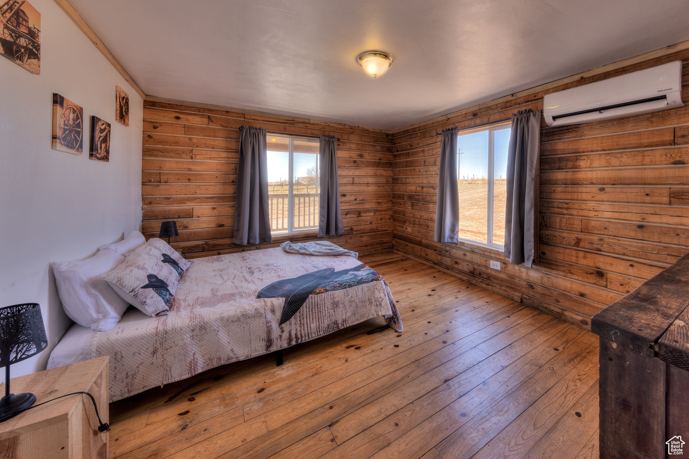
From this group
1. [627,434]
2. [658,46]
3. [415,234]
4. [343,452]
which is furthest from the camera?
[415,234]

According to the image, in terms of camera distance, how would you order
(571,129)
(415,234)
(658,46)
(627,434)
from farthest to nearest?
(415,234)
(571,129)
(658,46)
(627,434)

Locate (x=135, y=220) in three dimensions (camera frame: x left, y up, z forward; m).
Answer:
(2.43, 0.10, 3.07)

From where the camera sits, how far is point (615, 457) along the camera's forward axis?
2.01 ft

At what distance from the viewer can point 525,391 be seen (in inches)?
70.6

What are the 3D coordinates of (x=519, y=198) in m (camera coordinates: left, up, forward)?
(-1.94, 0.35, 2.94)

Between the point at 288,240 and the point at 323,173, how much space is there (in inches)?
49.9

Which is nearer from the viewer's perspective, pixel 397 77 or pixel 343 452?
pixel 343 452

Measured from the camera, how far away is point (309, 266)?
9.31ft

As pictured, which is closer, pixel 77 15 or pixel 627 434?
pixel 627 434

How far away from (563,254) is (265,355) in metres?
3.11

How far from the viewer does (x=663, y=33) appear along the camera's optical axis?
1891 mm

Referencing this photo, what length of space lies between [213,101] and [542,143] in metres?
3.97

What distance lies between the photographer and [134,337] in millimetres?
1580

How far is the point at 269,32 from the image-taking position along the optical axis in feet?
6.33

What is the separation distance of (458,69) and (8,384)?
3.40 metres

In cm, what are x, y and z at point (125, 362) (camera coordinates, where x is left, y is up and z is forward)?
(129, -78, 155)

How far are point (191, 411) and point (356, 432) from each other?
103 cm

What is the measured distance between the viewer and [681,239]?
2.06m

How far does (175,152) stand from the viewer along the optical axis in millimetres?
3471

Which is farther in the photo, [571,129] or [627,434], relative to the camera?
[571,129]

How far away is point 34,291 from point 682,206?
4310 mm

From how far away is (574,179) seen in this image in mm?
2649
